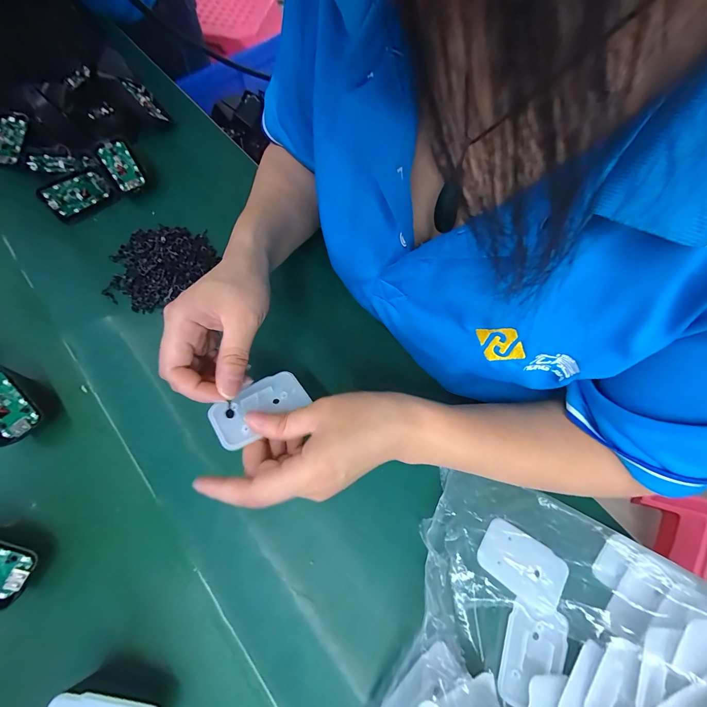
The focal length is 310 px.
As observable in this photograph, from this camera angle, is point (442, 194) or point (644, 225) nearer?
point (644, 225)

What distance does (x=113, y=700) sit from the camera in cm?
20.7

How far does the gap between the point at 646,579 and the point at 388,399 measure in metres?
0.232

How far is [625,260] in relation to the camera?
13.5 centimetres

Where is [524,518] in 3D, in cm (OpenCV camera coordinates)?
(14.7, 14.2, 26.8)

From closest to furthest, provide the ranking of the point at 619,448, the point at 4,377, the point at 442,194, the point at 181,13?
1. the point at 442,194
2. the point at 619,448
3. the point at 4,377
4. the point at 181,13

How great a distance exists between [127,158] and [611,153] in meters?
0.485

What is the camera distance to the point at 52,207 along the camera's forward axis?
1.156ft

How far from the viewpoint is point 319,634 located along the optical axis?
246 millimetres

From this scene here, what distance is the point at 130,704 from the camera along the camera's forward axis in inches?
8.23

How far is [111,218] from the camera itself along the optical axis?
1.264 ft

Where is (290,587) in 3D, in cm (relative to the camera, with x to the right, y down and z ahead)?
(-5.1, 19.1, 25.5)

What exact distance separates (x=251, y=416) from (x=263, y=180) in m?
0.229

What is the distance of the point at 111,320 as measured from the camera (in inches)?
13.16

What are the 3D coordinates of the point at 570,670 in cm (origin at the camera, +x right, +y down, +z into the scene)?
(15.9, 23.3, 22.9)

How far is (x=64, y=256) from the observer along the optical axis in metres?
0.377

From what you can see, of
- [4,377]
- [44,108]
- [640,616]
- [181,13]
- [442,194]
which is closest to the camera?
[442,194]

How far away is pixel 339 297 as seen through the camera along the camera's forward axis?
0.353 m

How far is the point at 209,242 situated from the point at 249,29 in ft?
3.636

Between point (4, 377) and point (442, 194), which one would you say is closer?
point (442, 194)

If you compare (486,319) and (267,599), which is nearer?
(486,319)

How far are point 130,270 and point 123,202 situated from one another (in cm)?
11.2

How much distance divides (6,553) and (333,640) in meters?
0.263
